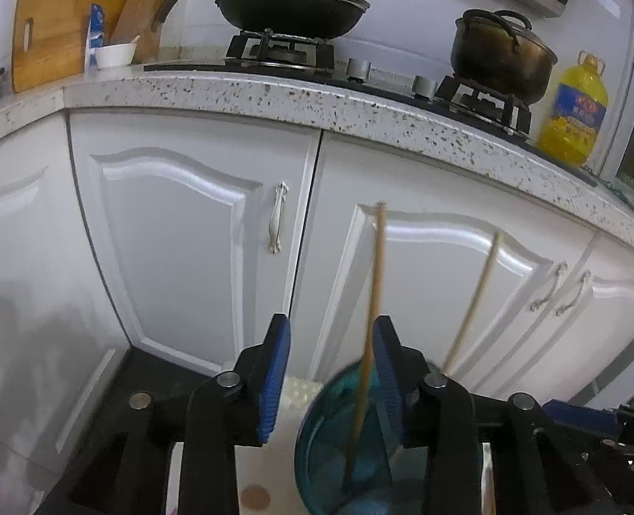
**What's the front-to-back distance from the point at column 184, row 99 to the point at column 316, row 236, relative to the camera?**
11.5 centimetres

**Give an estimate of the distance between the point at column 438, row 200 and the point at column 103, row 262.**
64.6 centimetres

**Range to the point at column 103, row 262?**
53.1 centimetres

**For this image, is the camera closer to the point at column 439, row 17 or not, when compared with the point at column 438, row 200? Answer yes or no.**
no

**Depth to the point at column 559, row 364, please.**
50.4 centimetres

